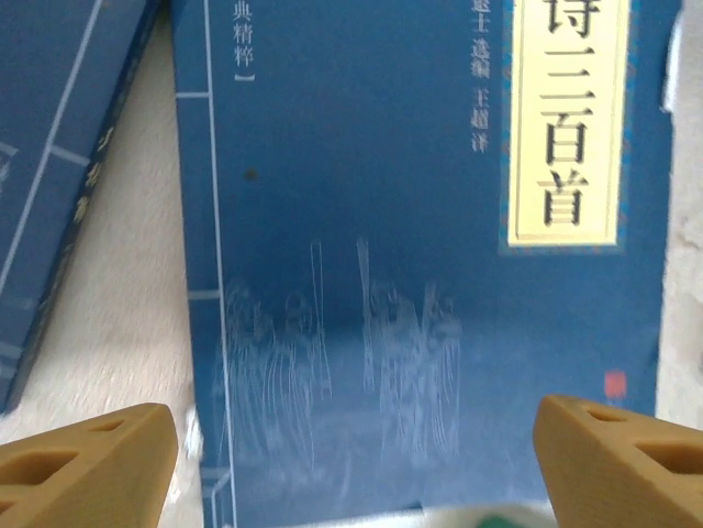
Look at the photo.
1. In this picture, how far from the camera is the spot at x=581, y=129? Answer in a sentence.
The camera is 11.5 centimetres from the spot at x=581, y=129.
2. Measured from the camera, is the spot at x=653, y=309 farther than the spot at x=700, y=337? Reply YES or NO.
NO.
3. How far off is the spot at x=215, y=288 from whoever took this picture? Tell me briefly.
Around 10.8 centimetres.
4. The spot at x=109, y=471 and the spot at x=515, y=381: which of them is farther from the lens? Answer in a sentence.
The spot at x=515, y=381 sits farther back.
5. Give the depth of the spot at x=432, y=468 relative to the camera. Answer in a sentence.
That's 12.3 centimetres.
